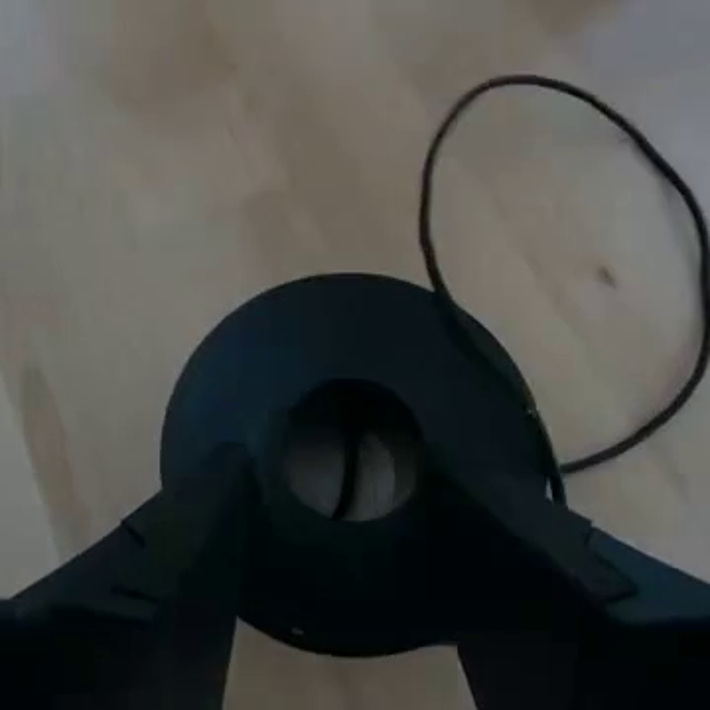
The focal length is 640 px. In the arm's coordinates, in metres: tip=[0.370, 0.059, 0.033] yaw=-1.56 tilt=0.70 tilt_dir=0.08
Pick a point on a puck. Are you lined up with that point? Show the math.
Puck: pixel (348, 444)
Going straight down, the gripper lands at: (330, 491)
Offset right in the image ~ 0.004 m
Offset up in the image ~ 0.010 m
Image right, in the arm's axes = (cos(yaw), sin(yaw)) = (cos(-1.56), sin(-1.56)) = (0.011, -1.000)
Image up, in the arm's axes = (-sin(yaw), cos(yaw)) = (1.000, 0.011)
Move = offset right * image right + offset up * image up = 0.004 * (0.011, -1.000) + 0.010 * (1.000, 0.011) = (0.010, -0.004) m
Target = tip + move = (0.370, 0.059) + (0.010, -0.004) = (0.380, 0.055) m
Distance to move = sqrt(0.010**2 + (-0.004)**2) = 0.011 m
Lined up (within 0.02 m)? 0.011 < 0.02, so yes
